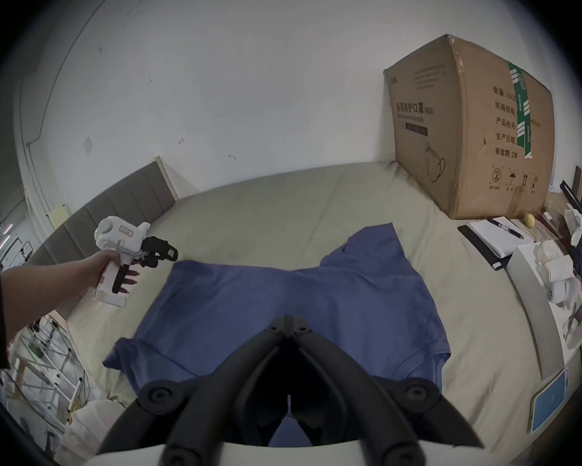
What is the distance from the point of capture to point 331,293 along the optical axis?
312mm

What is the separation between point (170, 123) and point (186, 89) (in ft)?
0.865

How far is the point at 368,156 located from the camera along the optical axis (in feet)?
2.956

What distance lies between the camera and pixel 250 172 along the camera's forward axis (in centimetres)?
108.0

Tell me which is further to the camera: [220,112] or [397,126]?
[220,112]

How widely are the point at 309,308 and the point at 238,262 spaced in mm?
228

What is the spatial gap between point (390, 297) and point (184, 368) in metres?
0.374

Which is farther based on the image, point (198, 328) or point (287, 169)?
point (287, 169)

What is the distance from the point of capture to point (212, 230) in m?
0.631

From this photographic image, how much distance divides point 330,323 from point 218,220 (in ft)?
1.895

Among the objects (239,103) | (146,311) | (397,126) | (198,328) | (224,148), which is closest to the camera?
(198,328)

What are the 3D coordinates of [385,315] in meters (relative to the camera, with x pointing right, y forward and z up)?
(0.149, 0.249, -0.127)

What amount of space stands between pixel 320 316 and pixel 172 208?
3.920ft

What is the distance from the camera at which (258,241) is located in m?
0.505

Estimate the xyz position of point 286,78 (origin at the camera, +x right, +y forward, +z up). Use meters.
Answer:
(-0.017, 0.730, 0.779)

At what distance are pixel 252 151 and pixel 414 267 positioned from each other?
0.987m

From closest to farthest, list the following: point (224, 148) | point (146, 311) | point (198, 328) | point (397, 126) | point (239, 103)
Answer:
point (198, 328) → point (146, 311) → point (397, 126) → point (239, 103) → point (224, 148)

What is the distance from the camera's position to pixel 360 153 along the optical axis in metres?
0.902

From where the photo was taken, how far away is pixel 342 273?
13.32 inches

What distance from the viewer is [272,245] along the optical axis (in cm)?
47.4

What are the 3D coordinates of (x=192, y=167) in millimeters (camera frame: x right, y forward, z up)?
(-669, 1118, 453)

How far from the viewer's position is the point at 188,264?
0.474 meters

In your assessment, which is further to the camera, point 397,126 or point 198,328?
point 397,126
